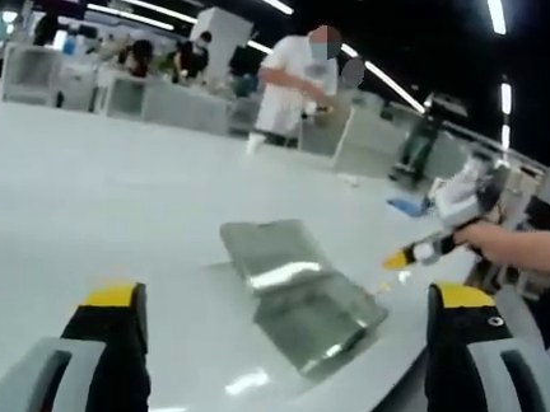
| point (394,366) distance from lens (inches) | 12 |
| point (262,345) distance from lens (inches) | 12 |
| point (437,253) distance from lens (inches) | 14 |
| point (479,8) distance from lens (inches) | 69 |
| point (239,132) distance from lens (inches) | 123 |
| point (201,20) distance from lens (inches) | 185 |
